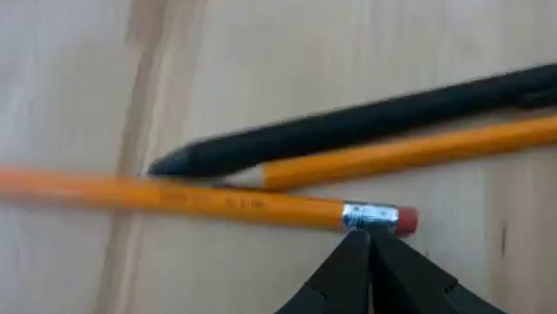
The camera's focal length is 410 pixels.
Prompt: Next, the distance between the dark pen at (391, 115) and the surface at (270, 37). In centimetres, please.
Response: 4.6

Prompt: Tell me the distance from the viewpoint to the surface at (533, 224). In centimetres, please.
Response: 10.9

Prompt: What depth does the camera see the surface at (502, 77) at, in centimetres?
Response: 11.8

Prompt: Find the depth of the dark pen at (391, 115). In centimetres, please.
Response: 11.6

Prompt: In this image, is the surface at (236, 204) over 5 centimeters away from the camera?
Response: yep

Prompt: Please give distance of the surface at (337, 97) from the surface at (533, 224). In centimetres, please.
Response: 6.8

